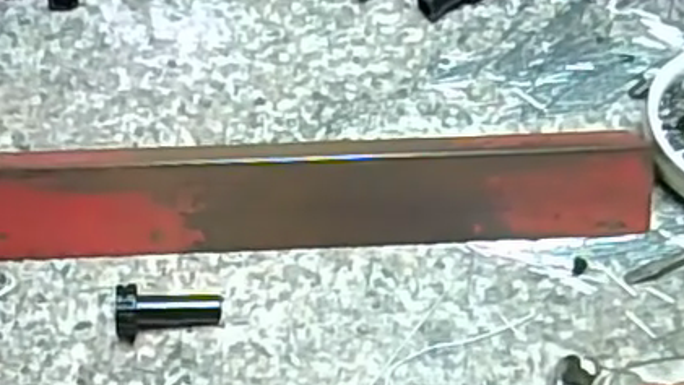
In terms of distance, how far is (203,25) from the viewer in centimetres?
44.4

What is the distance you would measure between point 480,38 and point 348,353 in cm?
16.4

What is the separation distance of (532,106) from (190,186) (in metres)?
0.151

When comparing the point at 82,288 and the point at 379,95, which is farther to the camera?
the point at 379,95

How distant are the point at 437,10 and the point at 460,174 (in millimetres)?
100

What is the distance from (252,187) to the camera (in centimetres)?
37.8

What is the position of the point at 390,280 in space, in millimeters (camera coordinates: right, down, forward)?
(19, 34, 375)

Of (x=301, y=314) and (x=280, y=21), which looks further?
(x=280, y=21)

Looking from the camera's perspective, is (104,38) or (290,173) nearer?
(290,173)

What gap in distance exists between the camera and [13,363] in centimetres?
35.4

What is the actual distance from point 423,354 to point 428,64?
13.9cm

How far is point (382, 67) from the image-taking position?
1.418ft

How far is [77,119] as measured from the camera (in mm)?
414

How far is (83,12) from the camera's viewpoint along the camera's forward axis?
0.447 m

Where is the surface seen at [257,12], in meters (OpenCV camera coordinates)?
(-0.039, -0.082, 0.449)

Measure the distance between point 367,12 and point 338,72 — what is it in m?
0.039

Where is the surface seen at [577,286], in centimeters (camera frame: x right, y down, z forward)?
(9.0, 3.6, 37.5)

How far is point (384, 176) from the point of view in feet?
1.247

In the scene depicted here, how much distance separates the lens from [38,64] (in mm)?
430

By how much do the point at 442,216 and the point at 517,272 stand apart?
0.036 metres

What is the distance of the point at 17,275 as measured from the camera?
1.227 feet
